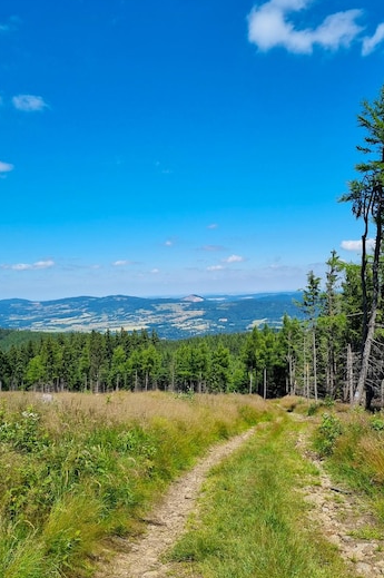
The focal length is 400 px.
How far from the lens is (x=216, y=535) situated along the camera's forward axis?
5829mm

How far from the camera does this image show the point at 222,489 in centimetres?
829

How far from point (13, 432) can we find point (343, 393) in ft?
182

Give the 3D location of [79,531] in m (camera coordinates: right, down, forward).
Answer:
(-1.38, 2.99, 5.12)

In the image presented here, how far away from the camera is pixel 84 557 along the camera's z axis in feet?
17.1

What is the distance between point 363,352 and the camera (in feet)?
51.6

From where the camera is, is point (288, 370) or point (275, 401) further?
point (288, 370)

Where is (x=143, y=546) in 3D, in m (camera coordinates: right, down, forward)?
(-0.70, 3.74, 6.00)

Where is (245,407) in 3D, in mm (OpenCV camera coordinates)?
(2866, 6263, 21390)

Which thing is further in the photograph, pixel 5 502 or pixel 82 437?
pixel 82 437

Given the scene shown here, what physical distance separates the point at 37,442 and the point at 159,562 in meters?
2.78

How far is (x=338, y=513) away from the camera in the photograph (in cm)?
682

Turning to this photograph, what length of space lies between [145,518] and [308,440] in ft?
29.4

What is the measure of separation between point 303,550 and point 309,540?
2.01 feet

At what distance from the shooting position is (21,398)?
31.7 ft

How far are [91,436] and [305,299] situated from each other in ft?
133

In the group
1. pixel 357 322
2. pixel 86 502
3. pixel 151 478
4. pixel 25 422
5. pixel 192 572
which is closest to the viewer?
pixel 192 572

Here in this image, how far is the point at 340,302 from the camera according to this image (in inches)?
1524

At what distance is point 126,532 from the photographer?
20.8ft

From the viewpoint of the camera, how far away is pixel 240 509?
6.70 metres

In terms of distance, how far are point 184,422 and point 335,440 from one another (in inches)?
179

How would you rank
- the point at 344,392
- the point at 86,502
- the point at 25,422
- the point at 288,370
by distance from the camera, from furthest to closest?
the point at 288,370
the point at 344,392
the point at 25,422
the point at 86,502

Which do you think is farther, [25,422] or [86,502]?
[25,422]
